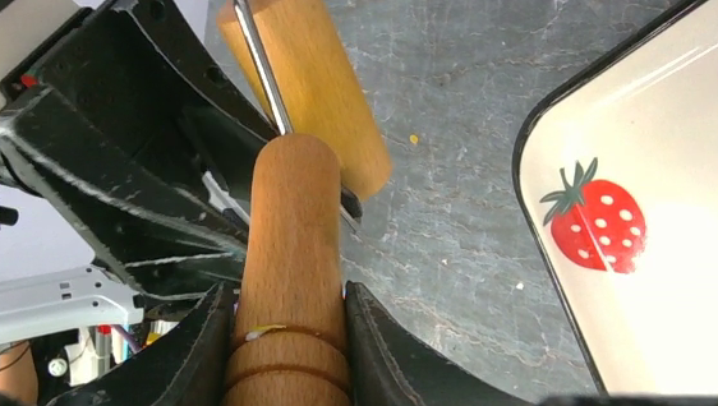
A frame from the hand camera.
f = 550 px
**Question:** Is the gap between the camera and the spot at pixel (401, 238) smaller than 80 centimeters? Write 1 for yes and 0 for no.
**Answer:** 1

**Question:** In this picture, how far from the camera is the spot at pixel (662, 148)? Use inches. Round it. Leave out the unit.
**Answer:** 11

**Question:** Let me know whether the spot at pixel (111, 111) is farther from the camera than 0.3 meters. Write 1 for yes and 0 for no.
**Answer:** 0

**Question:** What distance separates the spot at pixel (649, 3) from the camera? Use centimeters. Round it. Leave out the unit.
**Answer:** 29

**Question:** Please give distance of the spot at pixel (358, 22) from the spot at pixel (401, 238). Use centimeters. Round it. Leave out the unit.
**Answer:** 18

